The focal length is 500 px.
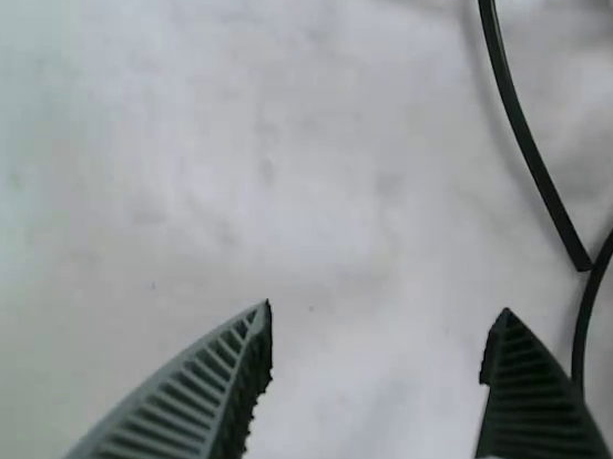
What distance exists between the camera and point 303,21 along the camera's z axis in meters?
0.145

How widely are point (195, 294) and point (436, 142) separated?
8.6cm

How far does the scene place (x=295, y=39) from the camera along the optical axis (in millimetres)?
146

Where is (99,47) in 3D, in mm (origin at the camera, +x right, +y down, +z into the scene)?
(-64, -56, 153)

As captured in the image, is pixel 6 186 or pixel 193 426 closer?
pixel 193 426

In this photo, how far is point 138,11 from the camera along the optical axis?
15.1 cm

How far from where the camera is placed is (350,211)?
149 mm

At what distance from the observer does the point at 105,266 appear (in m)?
0.161

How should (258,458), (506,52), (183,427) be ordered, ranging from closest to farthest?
1. (183,427)
2. (506,52)
3. (258,458)

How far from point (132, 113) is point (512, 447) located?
0.133m

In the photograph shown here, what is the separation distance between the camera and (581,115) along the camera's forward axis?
0.455 feet

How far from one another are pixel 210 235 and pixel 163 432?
0.253ft

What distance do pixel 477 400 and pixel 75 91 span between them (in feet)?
0.504

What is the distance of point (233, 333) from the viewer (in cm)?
10.8

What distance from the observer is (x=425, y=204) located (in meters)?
0.146

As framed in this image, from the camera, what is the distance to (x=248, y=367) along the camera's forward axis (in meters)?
0.103

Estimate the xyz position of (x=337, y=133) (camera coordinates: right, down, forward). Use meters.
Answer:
(0.009, -0.028, 0.147)

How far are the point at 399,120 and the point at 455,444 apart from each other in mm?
96

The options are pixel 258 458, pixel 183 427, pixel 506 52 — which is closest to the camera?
pixel 183 427

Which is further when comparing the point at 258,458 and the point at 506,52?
the point at 258,458

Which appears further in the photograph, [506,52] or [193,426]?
[506,52]

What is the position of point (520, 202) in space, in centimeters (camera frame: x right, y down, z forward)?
(5.9, -0.8, 14.3)

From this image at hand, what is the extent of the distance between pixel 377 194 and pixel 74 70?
102 mm
